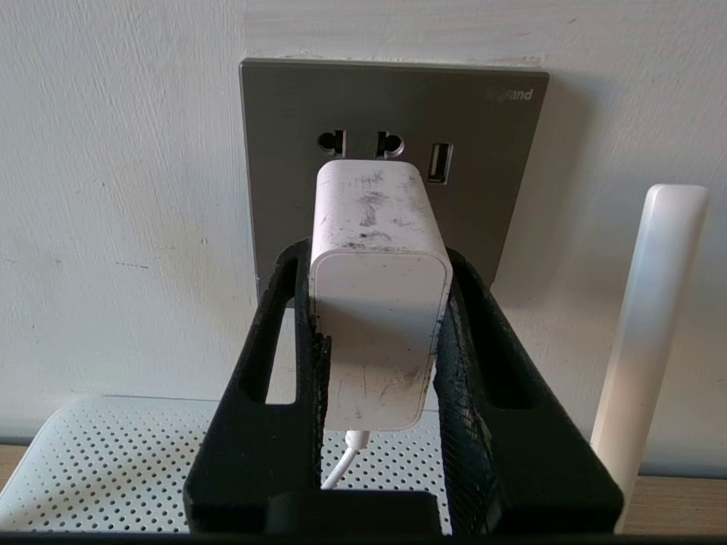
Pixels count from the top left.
> What's the camera depth reading for the wall socket at (487,151)? Give it in centimeters.
16.1 centimetres
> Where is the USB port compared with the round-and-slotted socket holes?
The USB port is to the right of the socket holes on the same plate.
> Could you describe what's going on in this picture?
A black gripper has its two jaws around a scuffed white power adapter in front of a grey wall socket plate. Behind it, a white device covered in small holes and an upright white antenna-like stick stand against a pale painted wall.
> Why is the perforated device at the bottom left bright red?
It's white, not red.
> Is the adapter at (378,303) further back in the scene than the router at (108,462)? Return a boolean.
False
